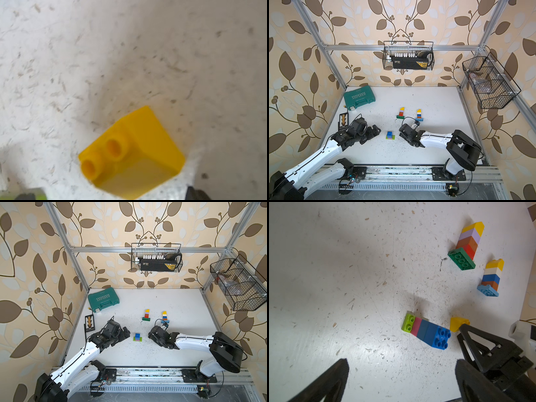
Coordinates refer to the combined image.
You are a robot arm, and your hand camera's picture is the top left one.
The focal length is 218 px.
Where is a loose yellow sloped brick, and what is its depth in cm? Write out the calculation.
Pixel: (133, 154)
Endpoints: (94, 185), (167, 133)
Apparent span = √((167 - 94)² + (185 - 133)²) = 90 px
Actual span ≈ 4.1 cm
Depth = focal length × actual span / apparent span = 218 × 4.1 / 90 = 9.9 cm
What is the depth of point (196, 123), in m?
0.104
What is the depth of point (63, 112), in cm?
14.5
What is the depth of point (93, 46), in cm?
12.8
